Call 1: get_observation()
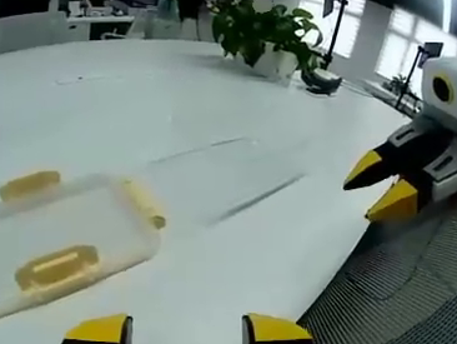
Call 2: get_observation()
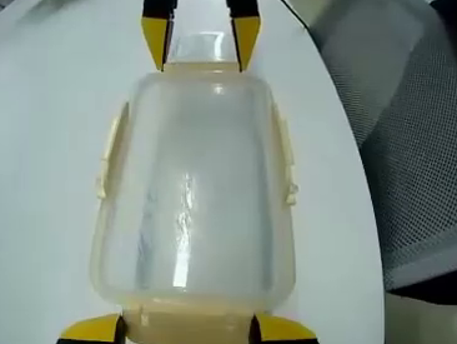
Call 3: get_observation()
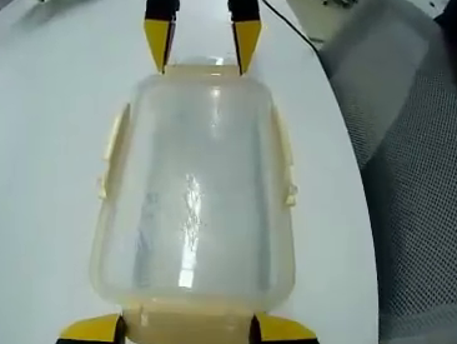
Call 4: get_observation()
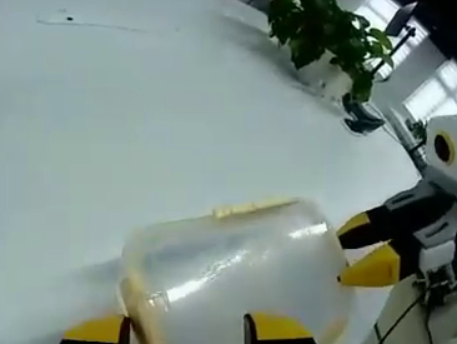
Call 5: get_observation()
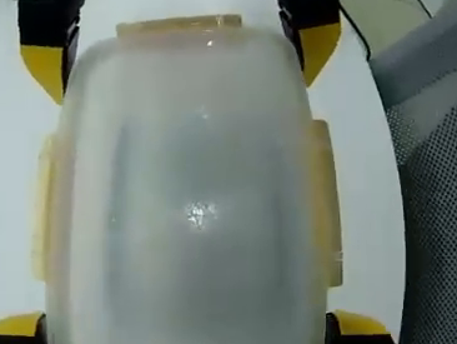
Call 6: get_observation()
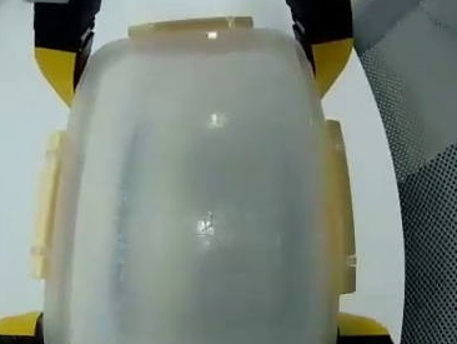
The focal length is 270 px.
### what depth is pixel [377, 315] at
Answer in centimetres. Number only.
13.5

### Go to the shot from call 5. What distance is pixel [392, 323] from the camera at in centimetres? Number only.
13.9

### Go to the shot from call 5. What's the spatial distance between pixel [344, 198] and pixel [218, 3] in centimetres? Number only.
20.1

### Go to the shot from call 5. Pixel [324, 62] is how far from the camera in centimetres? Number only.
11.7

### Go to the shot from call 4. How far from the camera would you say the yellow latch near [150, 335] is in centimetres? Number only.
10.4

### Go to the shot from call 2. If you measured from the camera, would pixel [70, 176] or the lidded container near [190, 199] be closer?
lidded container near [190, 199]

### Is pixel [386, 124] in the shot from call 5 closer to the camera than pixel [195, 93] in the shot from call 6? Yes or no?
No

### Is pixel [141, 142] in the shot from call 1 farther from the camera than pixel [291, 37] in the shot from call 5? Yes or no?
Yes

